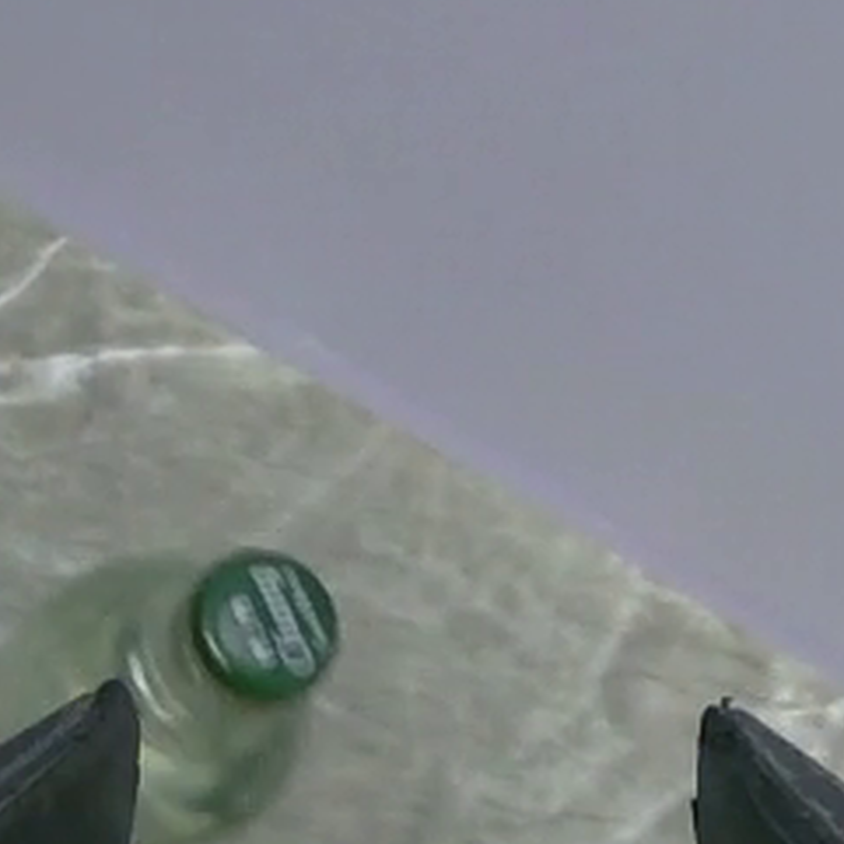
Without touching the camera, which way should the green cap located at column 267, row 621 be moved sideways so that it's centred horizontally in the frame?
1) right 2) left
1) right

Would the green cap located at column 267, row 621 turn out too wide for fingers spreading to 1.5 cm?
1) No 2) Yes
2) Yes

